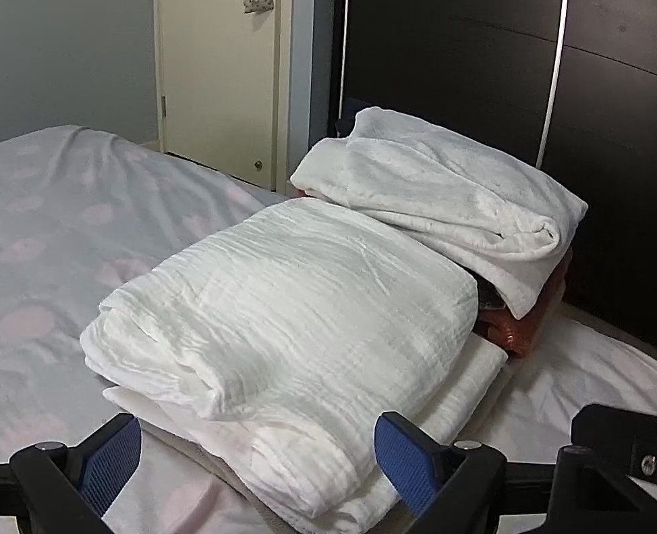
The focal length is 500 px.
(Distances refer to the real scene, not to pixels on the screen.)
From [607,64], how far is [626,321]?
0.77 metres

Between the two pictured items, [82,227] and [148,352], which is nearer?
[148,352]

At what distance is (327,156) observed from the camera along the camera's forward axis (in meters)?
0.55

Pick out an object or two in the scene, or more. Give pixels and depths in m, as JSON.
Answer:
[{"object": "dark wardrobe", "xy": [629, 88], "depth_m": 1.147}, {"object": "cream door", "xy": [218, 21], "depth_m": 1.801}, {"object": "folded white fleece garment", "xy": [447, 196], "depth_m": 0.447}, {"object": "folded white crinkled cloth", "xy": [292, 311], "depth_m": 0.347}]

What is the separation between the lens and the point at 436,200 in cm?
44.8

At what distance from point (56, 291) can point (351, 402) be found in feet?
1.32

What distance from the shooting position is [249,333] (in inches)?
13.08

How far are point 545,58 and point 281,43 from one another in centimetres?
90.6

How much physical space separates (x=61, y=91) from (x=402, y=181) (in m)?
1.82

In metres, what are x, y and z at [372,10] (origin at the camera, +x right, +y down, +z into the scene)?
(0.169, -0.863, 1.545)

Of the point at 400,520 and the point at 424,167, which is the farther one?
the point at 424,167

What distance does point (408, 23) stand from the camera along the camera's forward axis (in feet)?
4.90

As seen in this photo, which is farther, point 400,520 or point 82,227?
point 82,227

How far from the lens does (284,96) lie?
176.7 cm

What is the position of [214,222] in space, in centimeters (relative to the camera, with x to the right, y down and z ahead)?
(-16.2, -6.5, 70.6)

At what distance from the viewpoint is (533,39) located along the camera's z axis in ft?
4.18

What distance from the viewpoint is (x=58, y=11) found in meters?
1.61

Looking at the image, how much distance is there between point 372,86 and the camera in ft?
5.48
